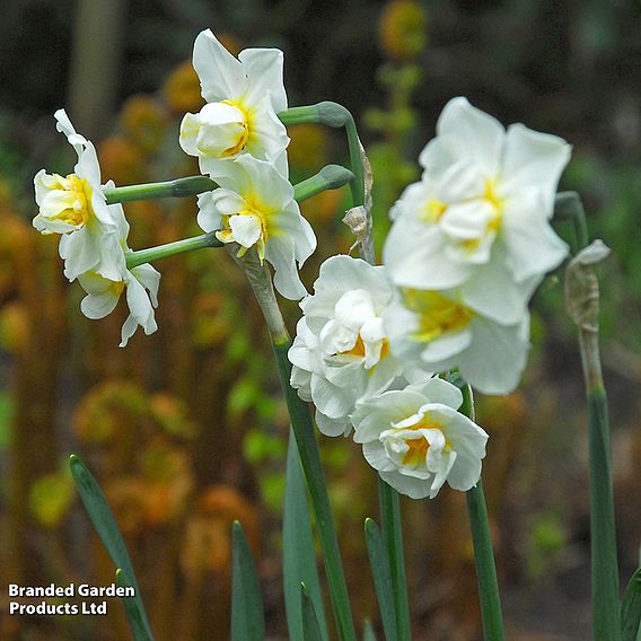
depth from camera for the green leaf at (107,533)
Roughly 57.0 cm from the viewpoint.
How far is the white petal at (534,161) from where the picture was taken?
The white petal at (534,161) sits about 43.2 cm away.
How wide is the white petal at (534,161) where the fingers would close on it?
Somewhere near 2.0 cm.
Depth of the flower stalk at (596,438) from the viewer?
It's about 47.9 cm away.
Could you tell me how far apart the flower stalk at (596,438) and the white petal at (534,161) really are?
About 9.5 cm, straight-line.
